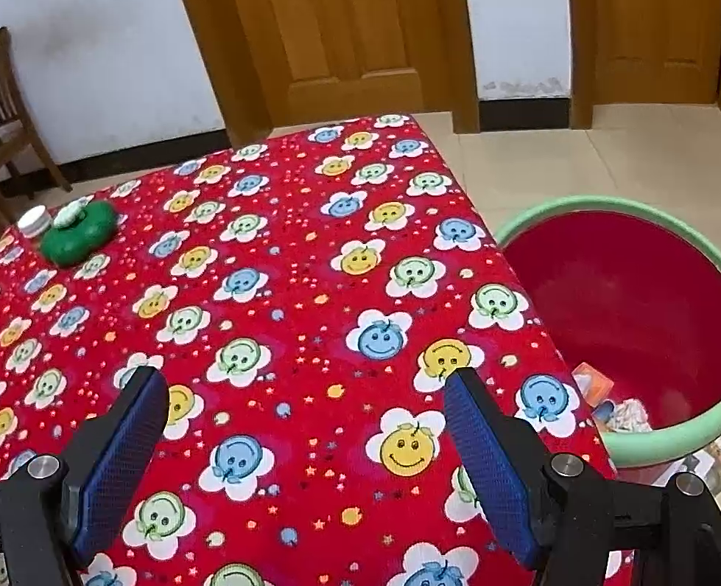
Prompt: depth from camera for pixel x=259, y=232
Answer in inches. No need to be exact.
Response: 14 in

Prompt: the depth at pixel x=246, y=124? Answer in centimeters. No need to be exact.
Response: 169 cm

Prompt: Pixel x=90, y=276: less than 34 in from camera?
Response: Yes

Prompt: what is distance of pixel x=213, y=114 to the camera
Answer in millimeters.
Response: 1652 mm

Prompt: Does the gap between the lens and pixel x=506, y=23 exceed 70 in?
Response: No

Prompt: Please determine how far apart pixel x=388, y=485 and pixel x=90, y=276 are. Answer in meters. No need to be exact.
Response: 0.33 m

